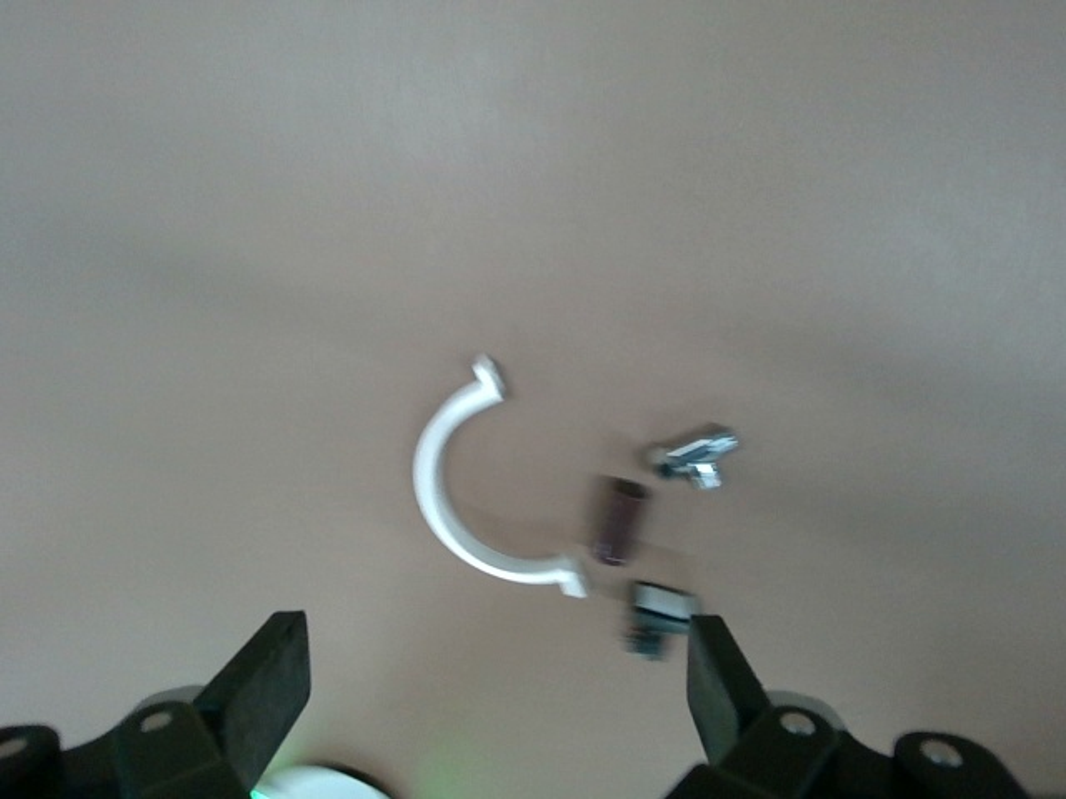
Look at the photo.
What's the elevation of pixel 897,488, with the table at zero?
0.000 m
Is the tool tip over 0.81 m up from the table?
no
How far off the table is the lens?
0.463 m
